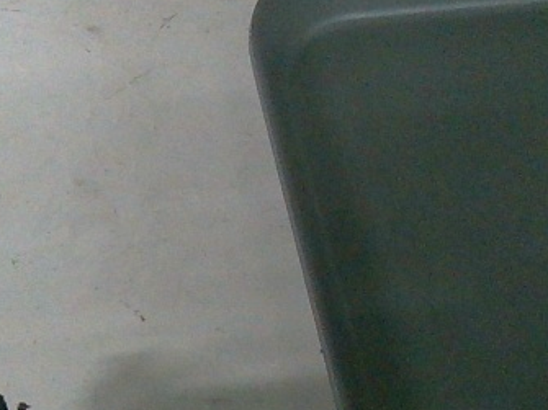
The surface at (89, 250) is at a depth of 14 cm.
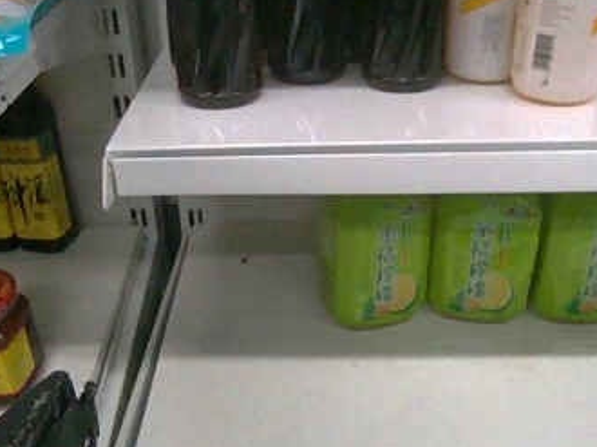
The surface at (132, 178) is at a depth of 50 cm.
